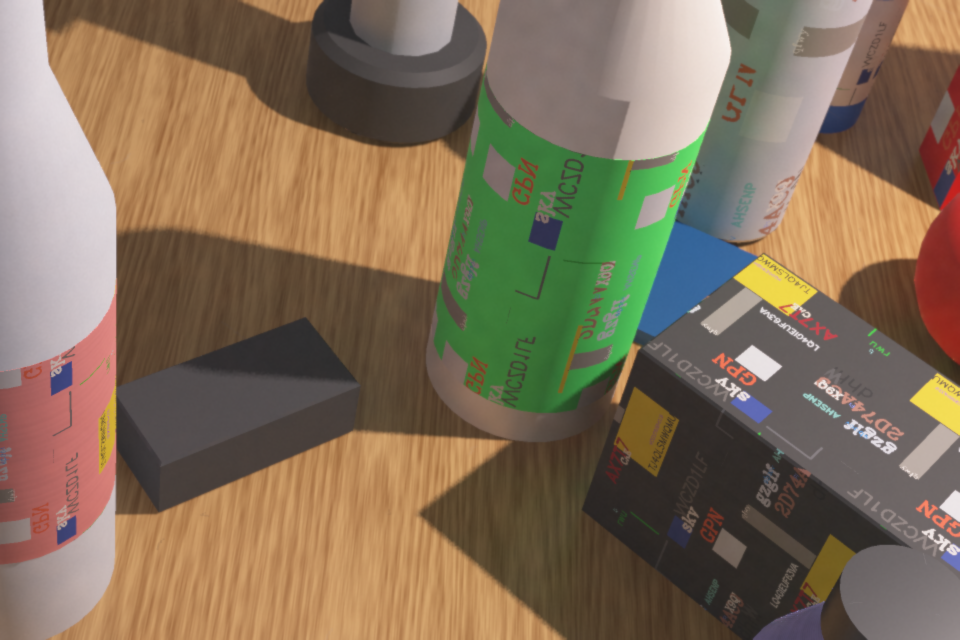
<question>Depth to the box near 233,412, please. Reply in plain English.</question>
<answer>I'd say 18.7 in.</answer>
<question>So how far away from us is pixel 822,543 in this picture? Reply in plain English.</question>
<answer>Looks like 17.0 in.</answer>
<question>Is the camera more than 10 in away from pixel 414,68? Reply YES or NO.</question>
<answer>YES</answer>
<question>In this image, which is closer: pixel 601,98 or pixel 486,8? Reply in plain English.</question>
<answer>Closer: pixel 601,98</answer>
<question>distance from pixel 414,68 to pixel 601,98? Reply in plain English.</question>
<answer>Around 7.4 in, point to point.</answer>
